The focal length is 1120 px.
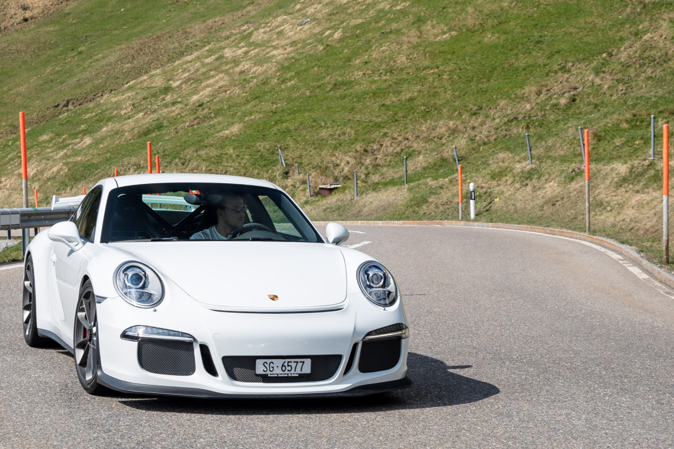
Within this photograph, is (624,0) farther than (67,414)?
Yes

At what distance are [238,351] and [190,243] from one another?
1326 millimetres

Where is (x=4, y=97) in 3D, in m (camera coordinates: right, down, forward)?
(-20.83, -7.98, 68.46)

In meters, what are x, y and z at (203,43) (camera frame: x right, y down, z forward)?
(-8.00, -10.81, 66.04)

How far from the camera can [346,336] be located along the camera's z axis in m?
6.57

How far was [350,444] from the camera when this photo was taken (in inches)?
231

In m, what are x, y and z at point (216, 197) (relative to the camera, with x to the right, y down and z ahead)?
(-0.90, -0.20, 8.25)

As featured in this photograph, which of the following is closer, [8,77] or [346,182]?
[346,182]

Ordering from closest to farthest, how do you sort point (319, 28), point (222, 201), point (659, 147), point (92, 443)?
1. point (92, 443)
2. point (222, 201)
3. point (659, 147)
4. point (319, 28)

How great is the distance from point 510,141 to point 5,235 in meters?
17.1

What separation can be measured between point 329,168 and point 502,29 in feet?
40.8

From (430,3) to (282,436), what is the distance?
5036 cm

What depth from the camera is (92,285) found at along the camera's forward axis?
6.96 meters

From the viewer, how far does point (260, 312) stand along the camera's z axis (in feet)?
21.2

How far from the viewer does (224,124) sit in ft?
159

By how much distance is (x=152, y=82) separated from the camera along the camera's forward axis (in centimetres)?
5939

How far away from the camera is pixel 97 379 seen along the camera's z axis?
22.3 feet

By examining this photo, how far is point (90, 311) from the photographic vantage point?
23.1 ft

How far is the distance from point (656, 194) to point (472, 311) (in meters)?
16.4

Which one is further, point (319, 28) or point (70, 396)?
point (319, 28)

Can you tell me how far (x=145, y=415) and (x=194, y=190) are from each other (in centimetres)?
216

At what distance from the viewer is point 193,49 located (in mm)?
65449

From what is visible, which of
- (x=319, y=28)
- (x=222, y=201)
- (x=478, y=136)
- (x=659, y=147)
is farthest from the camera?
(x=319, y=28)
